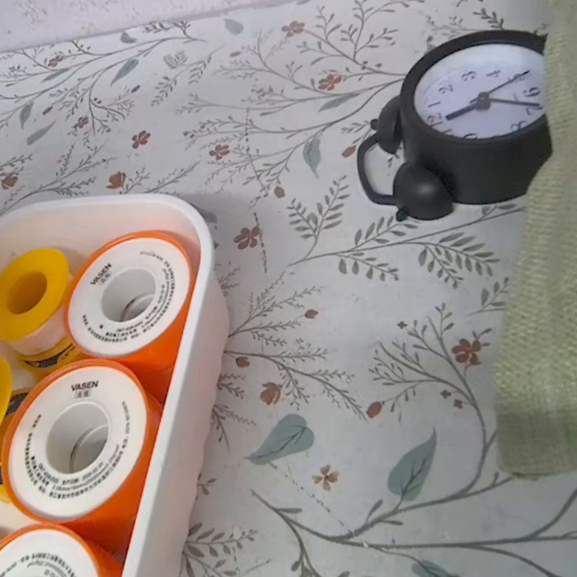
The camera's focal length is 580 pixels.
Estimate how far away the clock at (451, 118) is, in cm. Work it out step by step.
Real size: about 8.9 cm
Edge pixels: (446, 42), (458, 203)
Size in pixels = sqrt((458 - 446)^2 + (203 - 42)^2) = 161 px
Distance = focal length * real size / size in pixels = 580 * 8.9 / 161 = 32.1 cm
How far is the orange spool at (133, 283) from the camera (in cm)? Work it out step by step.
Real size: about 7.0 cm
Edge pixels: (114, 360), (147, 233)
Size in pixels = sqrt((147 - 114)^2 + (360 - 233)^2) = 131 px
Distance = focal length * real size / size in pixels = 580 * 7.0 / 131 = 31.0 cm
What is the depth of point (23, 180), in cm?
47.6
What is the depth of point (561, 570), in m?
0.221
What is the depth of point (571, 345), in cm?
17.5
